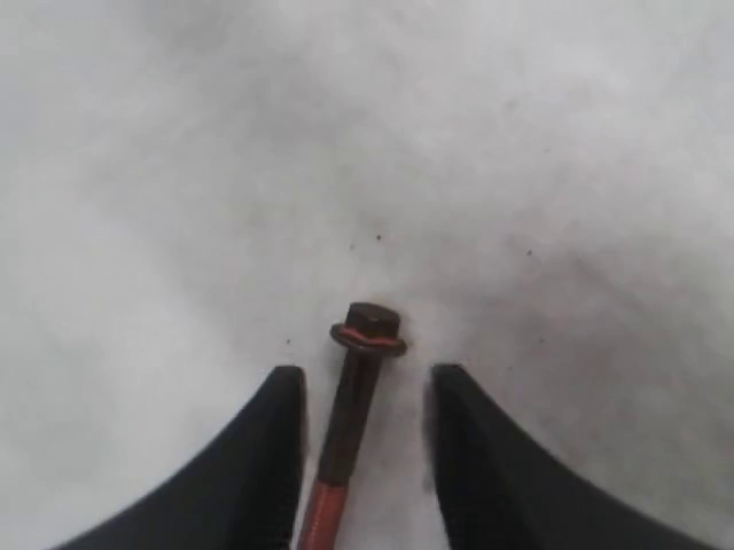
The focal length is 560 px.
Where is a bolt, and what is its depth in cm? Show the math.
Position in the image: (368, 332)
Edges: (342, 511), (373, 304)
Span in the image = √((373 − 342)² + (511 − 304)²) = 209 px
Real span ≈ 5.5 cm
Distance = focal length × real span / span in the image = 560 × 5.5 / 209 = 14.7 cm
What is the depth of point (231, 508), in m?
0.068
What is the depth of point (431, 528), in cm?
15.1
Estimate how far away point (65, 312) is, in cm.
16.4
